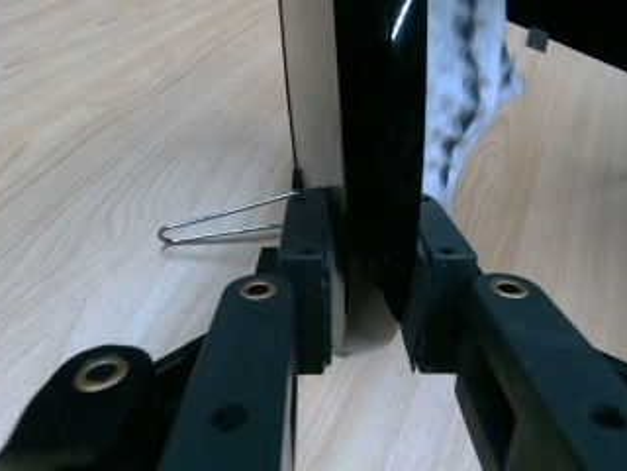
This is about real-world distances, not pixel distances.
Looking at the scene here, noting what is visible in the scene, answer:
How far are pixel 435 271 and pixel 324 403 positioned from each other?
0.408 ft

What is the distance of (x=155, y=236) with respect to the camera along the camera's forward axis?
220 millimetres

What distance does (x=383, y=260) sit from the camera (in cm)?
8.3

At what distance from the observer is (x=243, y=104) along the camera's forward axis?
0.958 ft

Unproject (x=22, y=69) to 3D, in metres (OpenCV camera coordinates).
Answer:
(-0.186, -0.106, 0.277)

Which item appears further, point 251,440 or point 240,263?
point 240,263

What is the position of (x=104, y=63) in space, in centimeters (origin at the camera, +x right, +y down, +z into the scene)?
(-14.2, -11.7, 29.4)

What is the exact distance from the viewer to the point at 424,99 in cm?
7.0

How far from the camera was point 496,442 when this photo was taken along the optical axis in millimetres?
66

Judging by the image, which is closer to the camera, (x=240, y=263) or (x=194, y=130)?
(x=240, y=263)

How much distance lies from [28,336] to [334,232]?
0.158m

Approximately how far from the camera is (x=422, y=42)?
66 millimetres

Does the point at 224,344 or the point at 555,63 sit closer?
the point at 224,344

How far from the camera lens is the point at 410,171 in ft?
0.245

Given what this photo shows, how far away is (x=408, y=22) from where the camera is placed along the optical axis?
0.065 metres

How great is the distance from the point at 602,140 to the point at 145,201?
35.5 cm

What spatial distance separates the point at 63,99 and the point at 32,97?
1.7 centimetres
